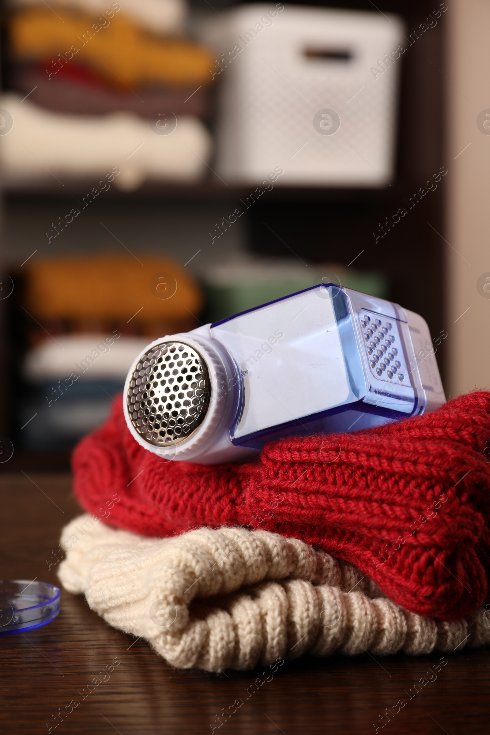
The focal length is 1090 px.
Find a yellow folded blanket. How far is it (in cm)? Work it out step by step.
Location: (107, 47)
Edge pixels: (9, 26), (208, 69)
Apparent size = √((208 - 9)² + (69 - 26)²) = 204 px
Actual size ≈ 31.5 cm
Depth = focal length × actual size / apparent size = 1090 × 31.5 / 204 = 168.3 cm
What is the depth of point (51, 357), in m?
1.67
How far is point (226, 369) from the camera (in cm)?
91.3
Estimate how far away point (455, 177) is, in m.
1.88
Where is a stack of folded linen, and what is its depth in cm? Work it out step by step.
Location: (93, 337)
Edge pixels: (21, 435), (152, 257)
Apparent size = √((152 - 21)² + (435 - 257)²) = 221 px
Actual size ≈ 34.5 cm
Depth = focal length × actual size / apparent size = 1090 × 34.5 / 221 = 170.2 cm
